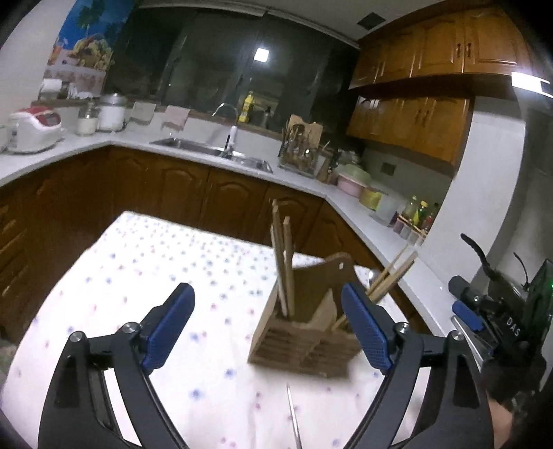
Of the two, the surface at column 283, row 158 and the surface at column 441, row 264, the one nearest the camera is the surface at column 441, row 264.
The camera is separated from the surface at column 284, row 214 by 1.31 m.
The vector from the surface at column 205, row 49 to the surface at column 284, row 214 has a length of 1.65 m.
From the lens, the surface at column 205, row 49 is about 1.35 m away.
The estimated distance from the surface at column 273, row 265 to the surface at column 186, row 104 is 1.71 m.
